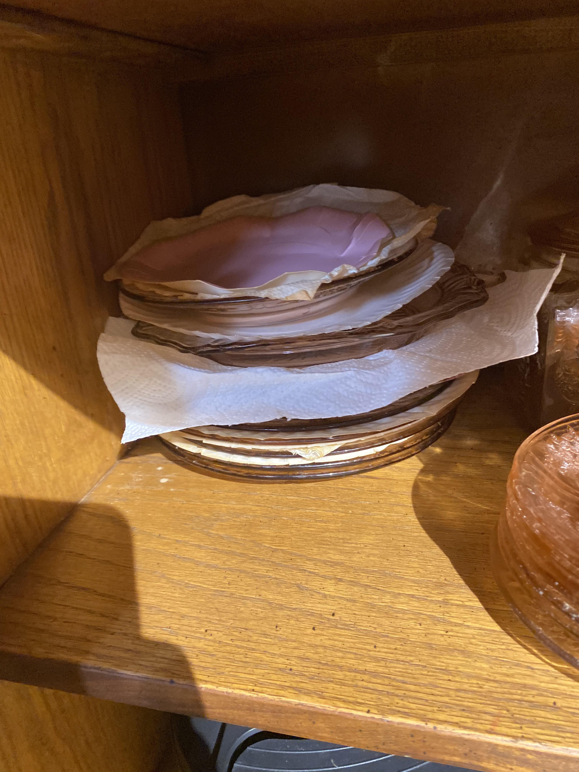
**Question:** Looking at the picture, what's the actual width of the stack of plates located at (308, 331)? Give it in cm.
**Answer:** Roughly 23.4 centimetres.

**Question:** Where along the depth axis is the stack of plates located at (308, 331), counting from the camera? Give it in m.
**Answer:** 0.499 metres.

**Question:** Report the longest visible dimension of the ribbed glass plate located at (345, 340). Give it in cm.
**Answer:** Roughly 23.2 centimetres.

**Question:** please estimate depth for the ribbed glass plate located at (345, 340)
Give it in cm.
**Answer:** Somewhere near 49.0 centimetres.

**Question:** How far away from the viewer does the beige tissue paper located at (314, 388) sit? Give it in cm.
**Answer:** Its depth is about 47.4 centimetres.

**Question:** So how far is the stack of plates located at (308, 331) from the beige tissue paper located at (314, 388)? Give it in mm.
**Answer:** It's about 45 millimetres.

